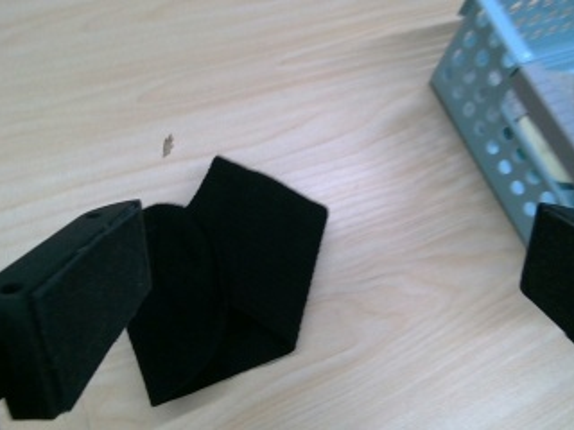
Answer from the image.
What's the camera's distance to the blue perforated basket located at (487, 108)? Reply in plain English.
I'd say 23.4 centimeters.

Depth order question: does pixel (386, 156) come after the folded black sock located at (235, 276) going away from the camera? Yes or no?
Yes.

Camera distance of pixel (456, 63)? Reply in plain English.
The camera is 24.8 centimeters from pixel (456, 63).

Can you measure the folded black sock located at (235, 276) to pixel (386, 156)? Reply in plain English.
Somewhere around 12.7 centimeters.

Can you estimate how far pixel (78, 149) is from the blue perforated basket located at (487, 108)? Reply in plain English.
Around 25.1 centimeters, point to point.

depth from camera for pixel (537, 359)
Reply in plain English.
The depth is 21.7 centimeters.

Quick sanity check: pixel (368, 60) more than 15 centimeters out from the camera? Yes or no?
Yes.

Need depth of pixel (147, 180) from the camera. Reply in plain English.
Pixel (147, 180) sits about 23.7 centimeters away.

